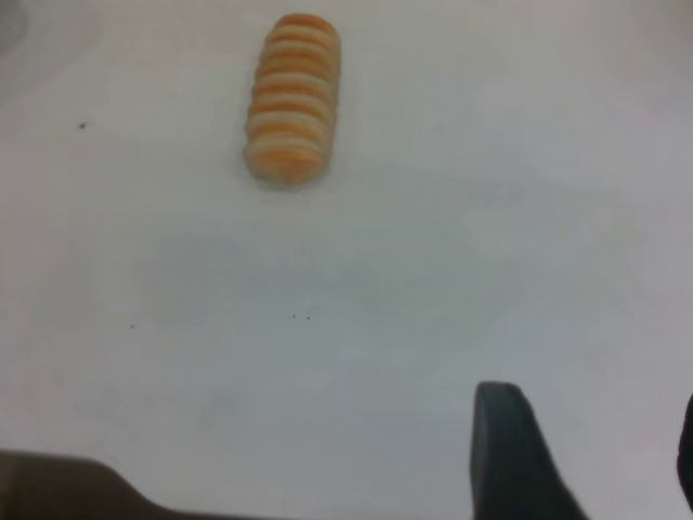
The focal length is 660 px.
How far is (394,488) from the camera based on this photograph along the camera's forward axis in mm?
405

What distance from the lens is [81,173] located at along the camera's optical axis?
49.4cm

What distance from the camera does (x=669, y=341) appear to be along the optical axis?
453mm

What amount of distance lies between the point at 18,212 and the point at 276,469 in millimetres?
261

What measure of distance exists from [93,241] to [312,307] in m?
0.163

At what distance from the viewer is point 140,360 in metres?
0.434

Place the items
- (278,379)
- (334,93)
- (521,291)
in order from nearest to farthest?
(278,379)
(521,291)
(334,93)

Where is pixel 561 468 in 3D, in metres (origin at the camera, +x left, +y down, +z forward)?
(-0.138, 0.127, 0.415)

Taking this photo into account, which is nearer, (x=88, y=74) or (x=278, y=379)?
(x=278, y=379)

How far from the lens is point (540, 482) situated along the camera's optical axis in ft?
0.298

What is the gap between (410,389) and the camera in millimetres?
432

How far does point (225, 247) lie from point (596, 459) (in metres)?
0.283

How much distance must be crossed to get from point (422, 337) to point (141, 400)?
188 mm

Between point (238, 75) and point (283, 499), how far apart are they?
33.1 centimetres

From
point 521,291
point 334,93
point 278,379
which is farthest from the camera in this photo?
point 334,93

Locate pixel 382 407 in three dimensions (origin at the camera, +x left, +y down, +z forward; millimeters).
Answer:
(-27, 92, 426)

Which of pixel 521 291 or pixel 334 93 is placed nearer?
pixel 521 291

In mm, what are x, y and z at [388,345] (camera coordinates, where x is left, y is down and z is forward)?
(-32, 54, 444)

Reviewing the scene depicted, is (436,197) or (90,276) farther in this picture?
(436,197)

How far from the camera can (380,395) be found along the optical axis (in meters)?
0.430

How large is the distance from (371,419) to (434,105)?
0.260 meters

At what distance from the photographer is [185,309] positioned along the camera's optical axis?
0.450m

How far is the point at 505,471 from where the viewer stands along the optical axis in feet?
0.306
